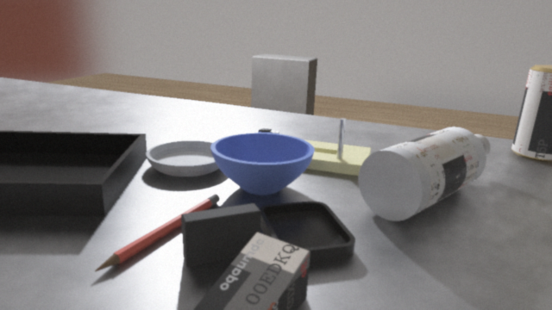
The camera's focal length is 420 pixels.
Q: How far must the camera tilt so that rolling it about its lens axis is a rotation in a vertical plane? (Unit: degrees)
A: 19
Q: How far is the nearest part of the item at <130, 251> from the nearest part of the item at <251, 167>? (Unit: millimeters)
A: 20
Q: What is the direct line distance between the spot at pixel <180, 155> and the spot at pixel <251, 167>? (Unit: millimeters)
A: 166
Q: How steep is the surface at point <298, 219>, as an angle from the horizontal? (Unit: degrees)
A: 0
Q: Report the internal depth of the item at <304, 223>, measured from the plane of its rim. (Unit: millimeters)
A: 8
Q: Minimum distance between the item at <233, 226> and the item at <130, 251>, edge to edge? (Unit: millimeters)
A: 30
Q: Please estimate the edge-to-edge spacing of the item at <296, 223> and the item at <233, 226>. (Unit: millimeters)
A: 10
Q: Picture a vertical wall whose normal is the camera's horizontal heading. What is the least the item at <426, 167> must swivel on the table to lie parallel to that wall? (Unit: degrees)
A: 43
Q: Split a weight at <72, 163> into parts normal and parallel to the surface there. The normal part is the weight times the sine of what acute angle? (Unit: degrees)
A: 90
